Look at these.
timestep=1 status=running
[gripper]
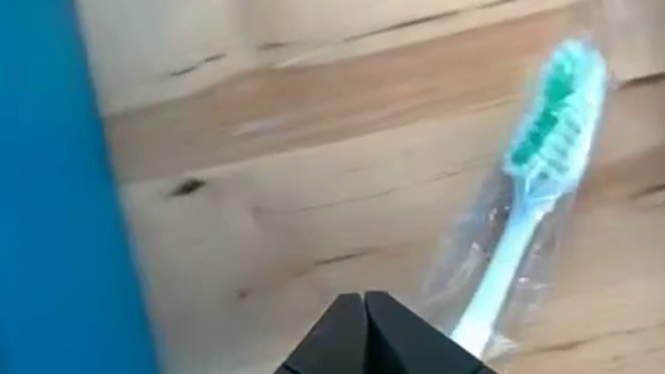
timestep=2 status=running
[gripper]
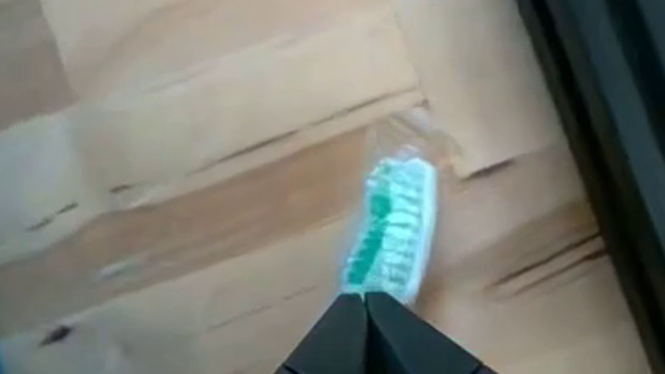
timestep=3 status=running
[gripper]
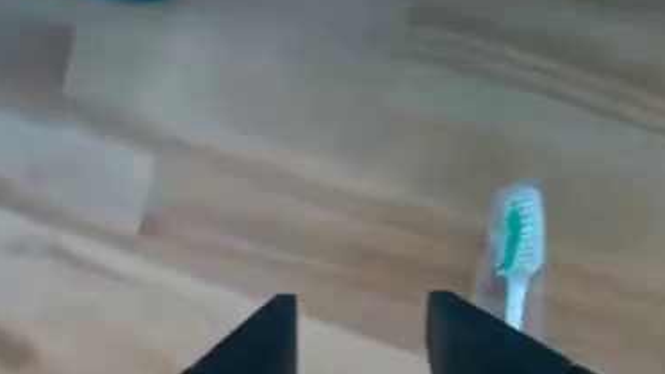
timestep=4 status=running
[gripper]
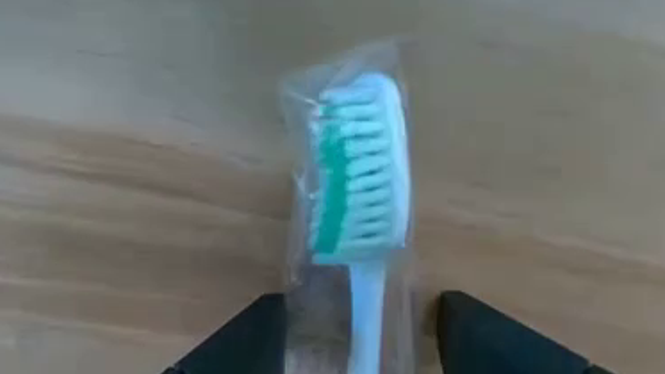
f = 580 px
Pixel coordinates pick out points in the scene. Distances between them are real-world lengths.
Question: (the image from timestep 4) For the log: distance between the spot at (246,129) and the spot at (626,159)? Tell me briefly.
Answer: Looks like 0.068m.

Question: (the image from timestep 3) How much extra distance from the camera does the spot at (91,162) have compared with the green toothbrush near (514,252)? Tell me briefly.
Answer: The gap is 0.041m.

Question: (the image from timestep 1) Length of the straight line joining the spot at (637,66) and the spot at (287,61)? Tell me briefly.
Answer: Estimated: 0.074m.

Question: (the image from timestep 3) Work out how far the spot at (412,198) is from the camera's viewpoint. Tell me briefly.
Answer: Close to 0.209m.

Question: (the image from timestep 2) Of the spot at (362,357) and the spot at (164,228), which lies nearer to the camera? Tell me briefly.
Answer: The nearer one is the spot at (362,357).

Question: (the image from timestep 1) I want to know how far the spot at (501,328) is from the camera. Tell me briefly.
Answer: 0.123m.

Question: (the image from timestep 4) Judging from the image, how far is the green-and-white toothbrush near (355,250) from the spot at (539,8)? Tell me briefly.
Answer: My estimate is 0.051m.

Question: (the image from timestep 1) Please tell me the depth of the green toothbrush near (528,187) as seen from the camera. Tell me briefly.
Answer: It's about 0.115m away.

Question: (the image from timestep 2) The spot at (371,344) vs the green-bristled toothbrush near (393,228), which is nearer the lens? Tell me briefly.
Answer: The spot at (371,344).

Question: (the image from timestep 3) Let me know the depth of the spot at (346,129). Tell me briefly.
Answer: It's about 0.214m away.

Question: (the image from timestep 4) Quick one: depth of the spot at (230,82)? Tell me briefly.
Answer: 0.099m or so.

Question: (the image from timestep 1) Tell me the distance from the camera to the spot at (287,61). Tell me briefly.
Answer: It's roughly 0.122m from the lens.

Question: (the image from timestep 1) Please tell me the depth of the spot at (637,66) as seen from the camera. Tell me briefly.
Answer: Its depth is about 0.126m.

